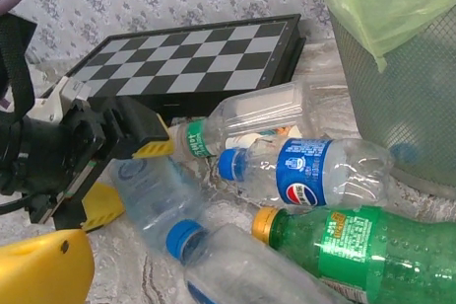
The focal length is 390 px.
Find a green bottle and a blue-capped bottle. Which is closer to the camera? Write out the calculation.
Green bottle: pixel (386, 260), depth ≈ 22.7 cm
Blue-capped bottle: pixel (311, 173), depth ≈ 30.3 cm
Comparison: 22.7 < 30.3
Answer: green bottle
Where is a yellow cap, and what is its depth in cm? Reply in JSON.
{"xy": [261, 227], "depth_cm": 28.3}
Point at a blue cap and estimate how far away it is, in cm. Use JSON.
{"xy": [184, 228], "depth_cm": 30.0}
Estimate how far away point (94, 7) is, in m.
0.697
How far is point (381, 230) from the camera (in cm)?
23.7
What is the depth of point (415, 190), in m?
0.329
